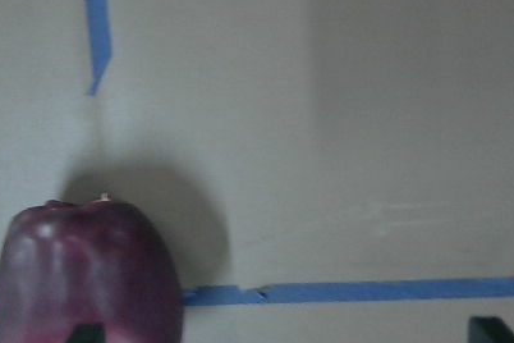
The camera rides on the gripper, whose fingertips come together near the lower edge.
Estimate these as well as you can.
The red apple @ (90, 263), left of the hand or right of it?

With the gripper as reference, the red apple @ (90, 263) sits to the left.

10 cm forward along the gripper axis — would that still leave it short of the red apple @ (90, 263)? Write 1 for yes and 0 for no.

0

